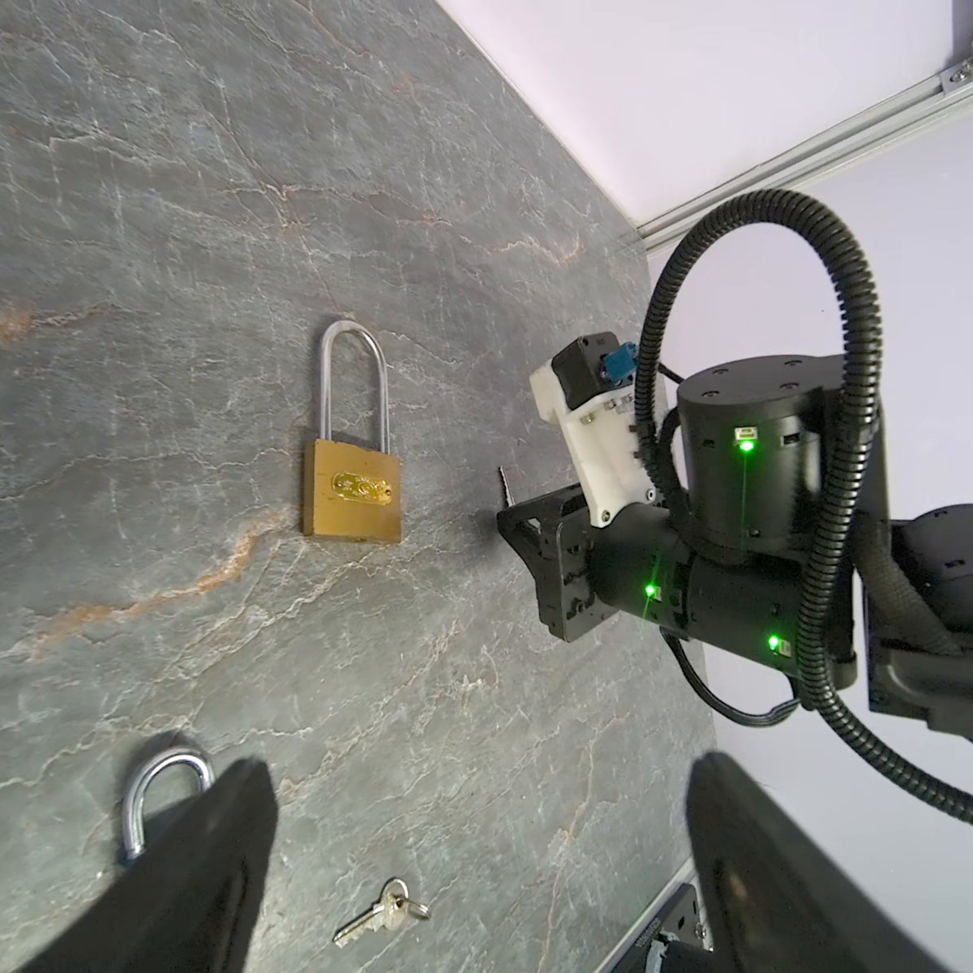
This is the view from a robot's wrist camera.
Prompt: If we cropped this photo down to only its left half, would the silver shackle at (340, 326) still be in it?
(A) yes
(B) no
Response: (A) yes

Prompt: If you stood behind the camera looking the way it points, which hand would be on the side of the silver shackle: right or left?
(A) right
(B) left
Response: (B) left

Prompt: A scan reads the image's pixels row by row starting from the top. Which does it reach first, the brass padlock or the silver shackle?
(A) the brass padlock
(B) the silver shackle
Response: (B) the silver shackle

